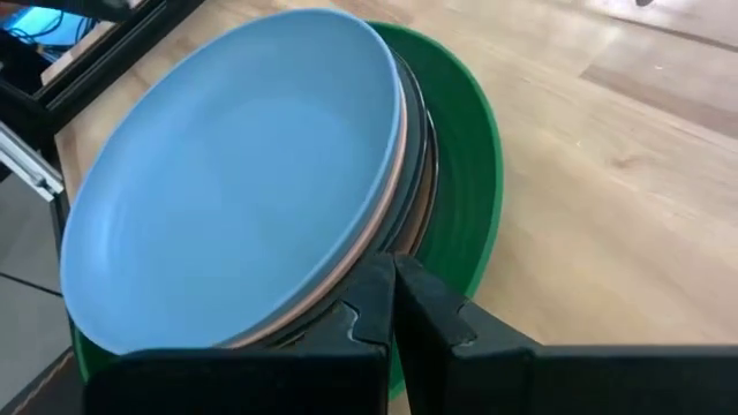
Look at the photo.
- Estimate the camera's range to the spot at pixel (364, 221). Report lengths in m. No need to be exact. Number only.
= 0.14
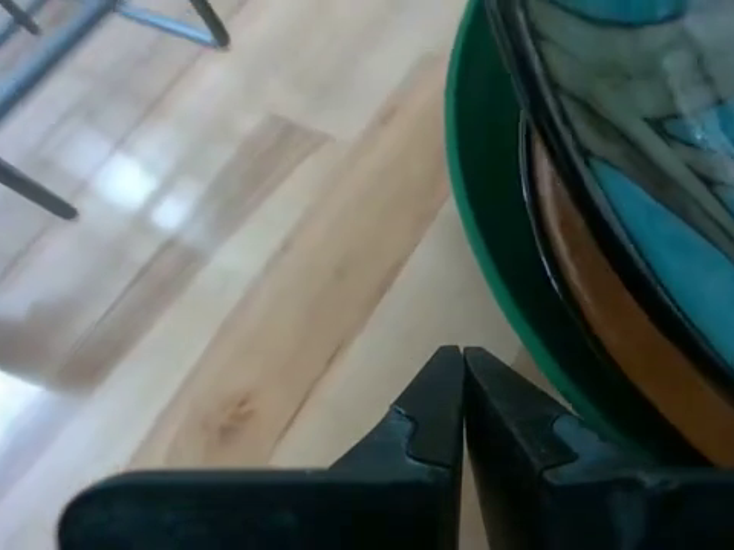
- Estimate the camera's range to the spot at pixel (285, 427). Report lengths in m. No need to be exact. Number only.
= 0.14
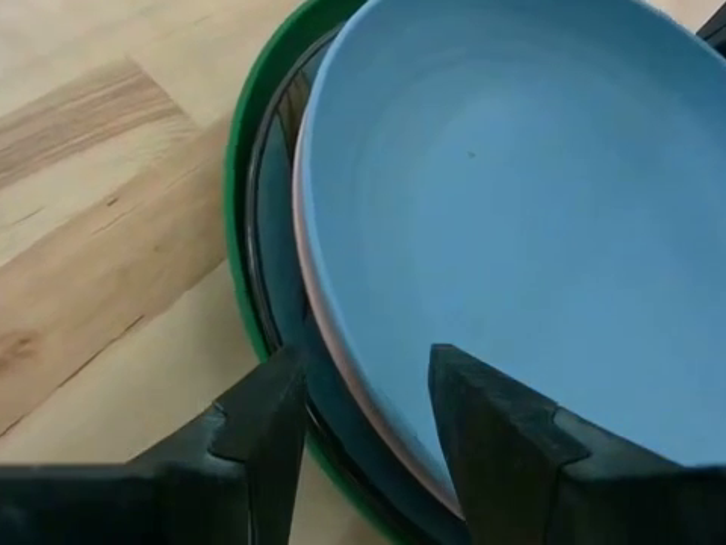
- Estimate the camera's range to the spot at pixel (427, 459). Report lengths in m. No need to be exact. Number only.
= 0.11
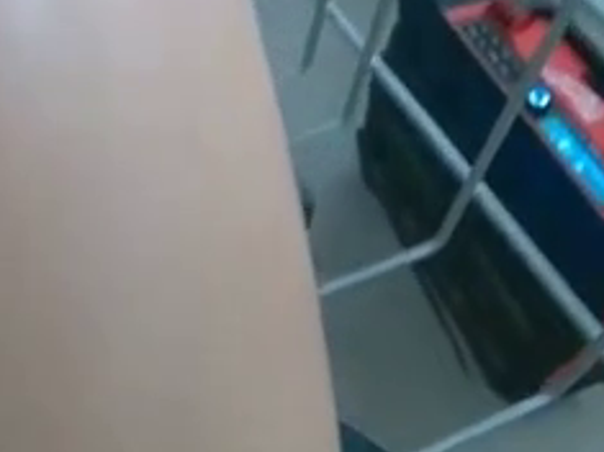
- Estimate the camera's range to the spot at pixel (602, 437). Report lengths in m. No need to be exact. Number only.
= 1.30
